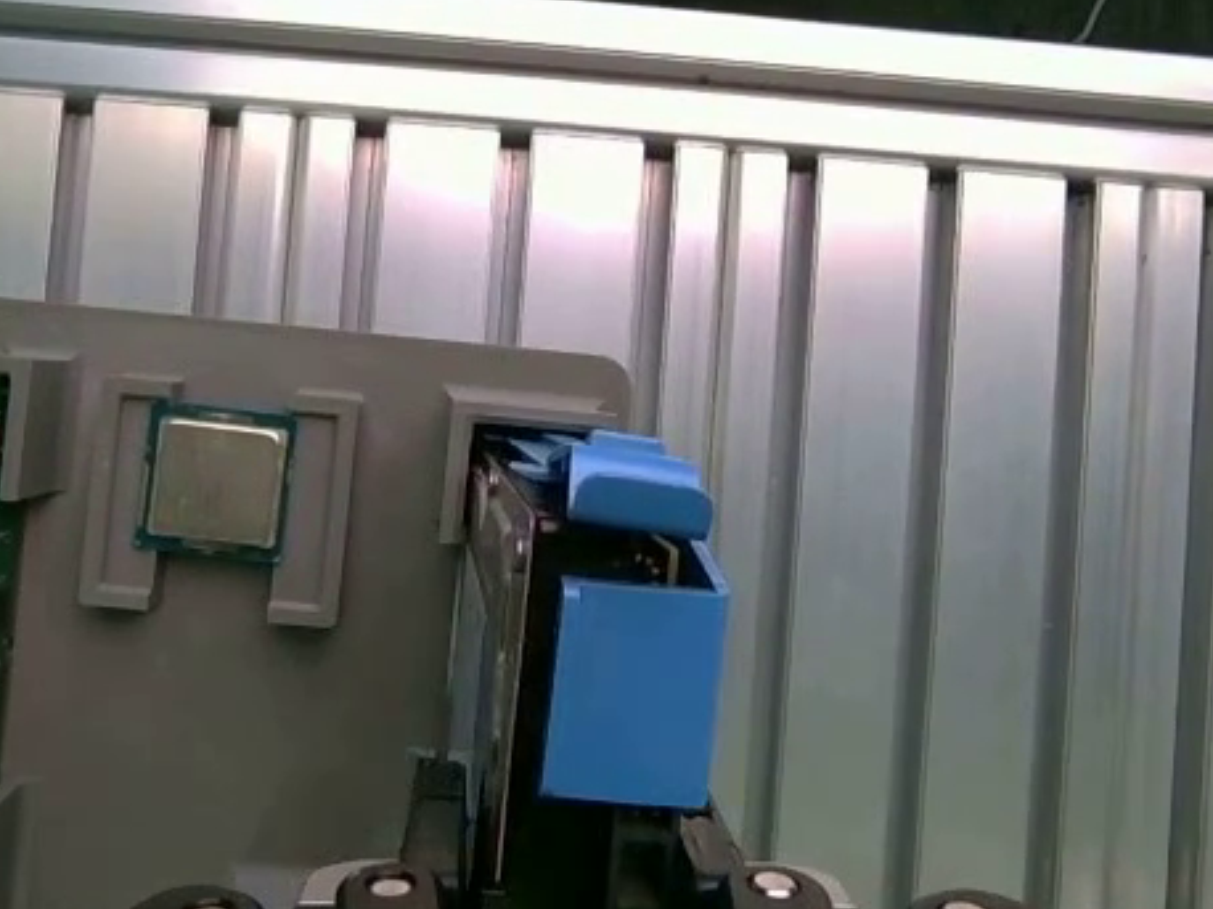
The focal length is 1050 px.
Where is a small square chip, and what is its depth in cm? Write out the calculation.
Pixel: (215, 459)
Edge pixels: (208, 553), (224, 408)
Size in pixels = sqrt((224 - 208)^2 + (553 - 408)^2) = 146 px
Real size: about 3.6 cm
Depth = focal length * real size / size in pixels = 1050 * 3.6 / 146 = 25.9 cm
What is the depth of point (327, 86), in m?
0.28
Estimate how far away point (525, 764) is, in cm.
11.9
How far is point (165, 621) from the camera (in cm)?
26.6
